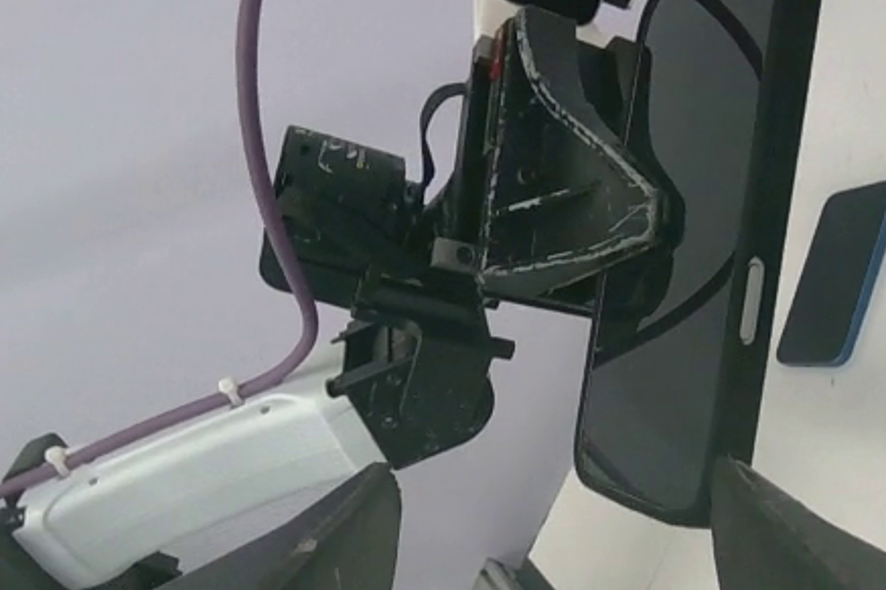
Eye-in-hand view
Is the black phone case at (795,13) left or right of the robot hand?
right

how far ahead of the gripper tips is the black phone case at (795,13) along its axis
8.6 cm

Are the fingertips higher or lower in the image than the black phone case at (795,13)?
lower

